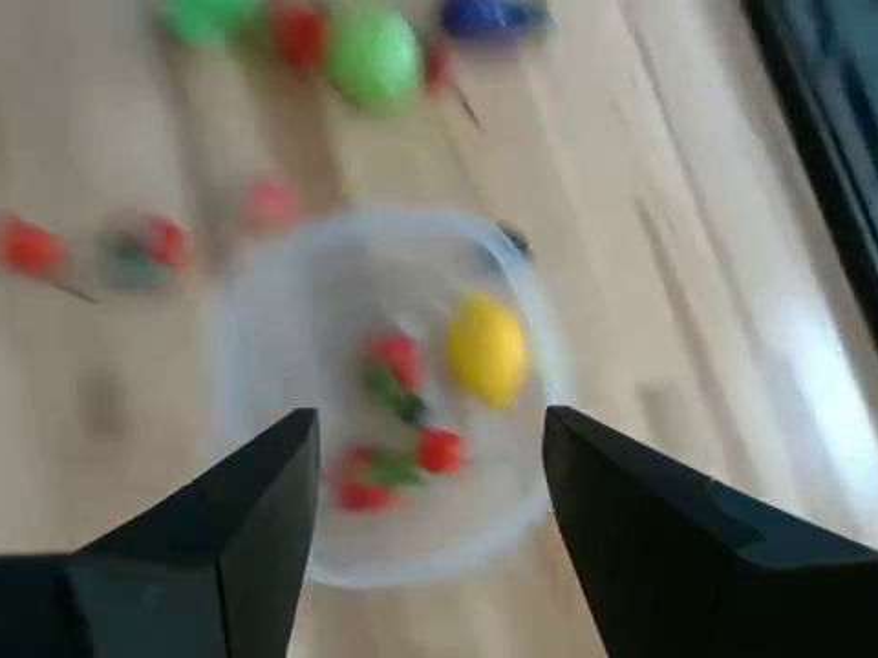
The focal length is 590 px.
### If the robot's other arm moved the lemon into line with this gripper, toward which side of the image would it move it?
Left

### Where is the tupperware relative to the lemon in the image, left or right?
Left

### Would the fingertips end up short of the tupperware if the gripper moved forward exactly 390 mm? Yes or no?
No

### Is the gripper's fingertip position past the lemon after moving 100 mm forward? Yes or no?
No

